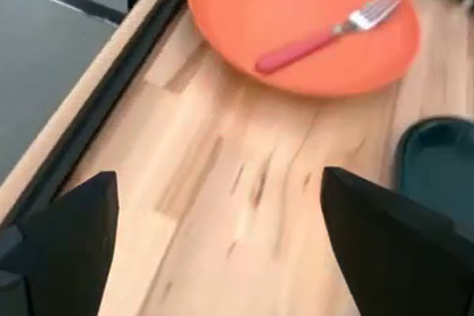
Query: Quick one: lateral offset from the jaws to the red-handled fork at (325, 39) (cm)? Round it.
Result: 15 cm right.
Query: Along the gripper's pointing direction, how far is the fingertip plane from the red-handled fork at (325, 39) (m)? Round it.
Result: 0.37 m.
